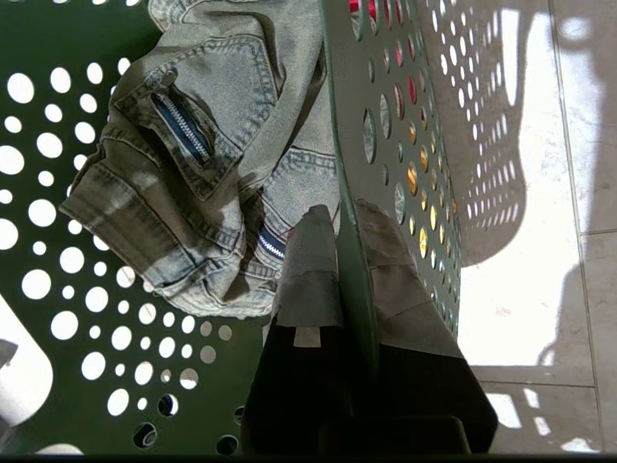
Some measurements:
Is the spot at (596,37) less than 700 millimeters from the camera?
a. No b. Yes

b. Yes

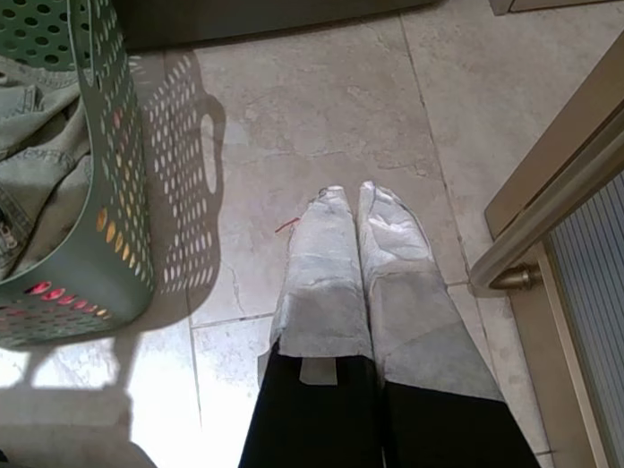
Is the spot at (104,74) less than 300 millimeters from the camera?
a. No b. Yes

a. No

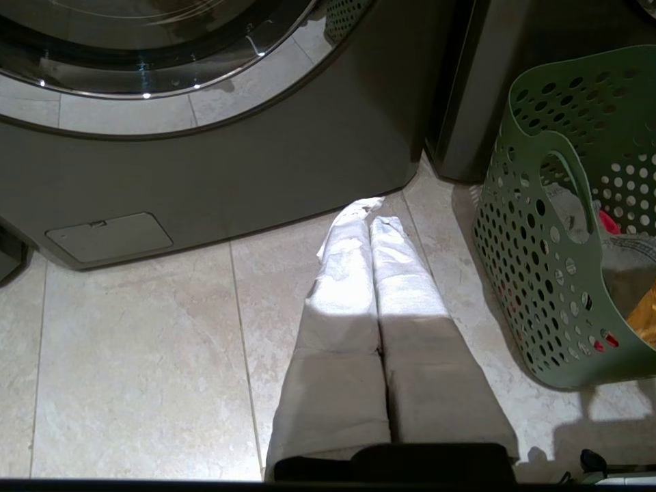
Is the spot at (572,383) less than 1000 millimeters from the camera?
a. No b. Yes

b. Yes

